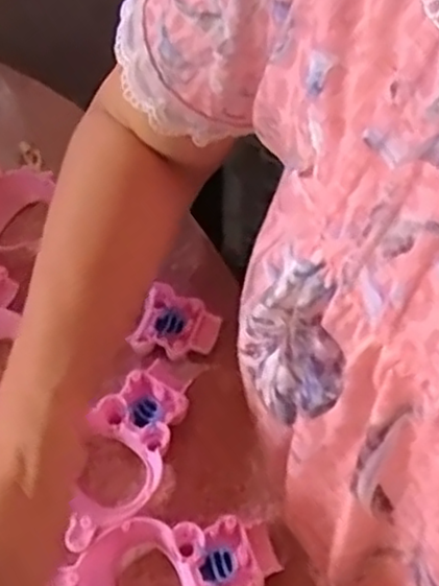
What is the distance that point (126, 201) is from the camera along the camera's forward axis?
0.364 m

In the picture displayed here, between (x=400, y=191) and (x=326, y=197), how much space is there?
32mm

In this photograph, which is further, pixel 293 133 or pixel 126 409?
pixel 126 409

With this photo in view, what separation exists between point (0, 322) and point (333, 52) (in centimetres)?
27.3

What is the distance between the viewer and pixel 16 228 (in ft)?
1.607

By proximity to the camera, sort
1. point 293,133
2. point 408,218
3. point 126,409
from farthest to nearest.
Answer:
point 126,409, point 293,133, point 408,218

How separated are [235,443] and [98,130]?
187 mm

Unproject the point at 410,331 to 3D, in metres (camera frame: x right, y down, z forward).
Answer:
(0.060, 0.012, 0.239)

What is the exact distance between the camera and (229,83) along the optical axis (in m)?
0.316

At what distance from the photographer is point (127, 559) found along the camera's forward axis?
1.219 feet

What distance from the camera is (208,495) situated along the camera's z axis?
0.393 meters

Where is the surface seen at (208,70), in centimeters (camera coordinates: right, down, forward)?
(-0.5, -9.8, 31.8)

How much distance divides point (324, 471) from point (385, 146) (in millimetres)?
144

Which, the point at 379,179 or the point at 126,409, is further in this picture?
the point at 126,409

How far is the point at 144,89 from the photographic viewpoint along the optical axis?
0.345 m

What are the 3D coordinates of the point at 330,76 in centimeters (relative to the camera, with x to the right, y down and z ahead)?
(3.5, -6.9, 23.2)

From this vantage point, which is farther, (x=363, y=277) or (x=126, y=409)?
(x=126, y=409)

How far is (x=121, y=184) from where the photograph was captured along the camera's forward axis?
36.9 cm

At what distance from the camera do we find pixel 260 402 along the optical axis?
332 millimetres

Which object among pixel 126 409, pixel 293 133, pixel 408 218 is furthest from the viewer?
pixel 126 409

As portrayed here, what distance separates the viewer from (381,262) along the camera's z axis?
237mm

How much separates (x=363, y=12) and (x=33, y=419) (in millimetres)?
192

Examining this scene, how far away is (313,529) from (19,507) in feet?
0.433
